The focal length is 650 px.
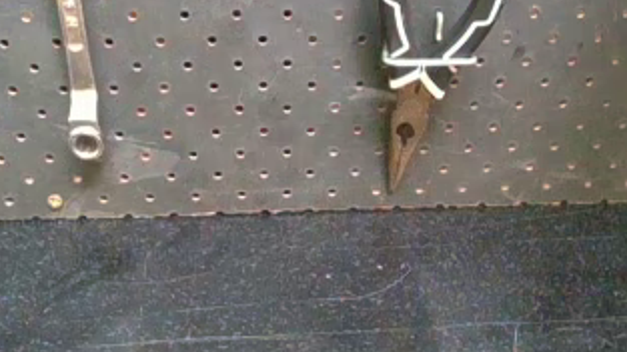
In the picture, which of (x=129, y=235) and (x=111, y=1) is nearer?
(x=111, y=1)

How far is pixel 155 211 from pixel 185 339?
0.096m

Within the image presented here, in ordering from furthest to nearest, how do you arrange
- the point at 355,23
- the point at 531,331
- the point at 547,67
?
1. the point at 547,67
2. the point at 355,23
3. the point at 531,331

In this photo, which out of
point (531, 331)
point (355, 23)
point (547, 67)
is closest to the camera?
point (531, 331)

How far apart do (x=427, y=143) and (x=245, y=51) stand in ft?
0.378

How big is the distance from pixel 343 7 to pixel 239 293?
0.152 metres

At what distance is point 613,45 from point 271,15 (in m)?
0.186

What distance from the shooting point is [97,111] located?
338 millimetres

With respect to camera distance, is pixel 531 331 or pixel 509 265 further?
pixel 509 265

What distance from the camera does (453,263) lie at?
348 mm

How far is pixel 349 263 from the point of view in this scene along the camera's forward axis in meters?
0.344

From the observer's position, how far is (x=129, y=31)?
12.60 inches

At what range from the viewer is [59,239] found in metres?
0.350

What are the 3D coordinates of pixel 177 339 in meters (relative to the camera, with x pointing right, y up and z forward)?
(-0.062, -0.074, 0.296)

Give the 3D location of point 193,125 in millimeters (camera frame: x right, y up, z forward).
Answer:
(-65, 28, 348)

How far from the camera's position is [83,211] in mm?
364

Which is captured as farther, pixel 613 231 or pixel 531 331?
pixel 613 231

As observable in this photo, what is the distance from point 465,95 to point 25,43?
0.232 metres

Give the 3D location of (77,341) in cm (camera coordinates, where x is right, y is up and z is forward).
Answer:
(-10.7, -7.4, 29.3)

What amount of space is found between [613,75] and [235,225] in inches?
8.88

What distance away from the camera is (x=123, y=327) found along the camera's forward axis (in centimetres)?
30.1

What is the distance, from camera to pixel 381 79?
1.136 feet

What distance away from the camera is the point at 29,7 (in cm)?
30.9
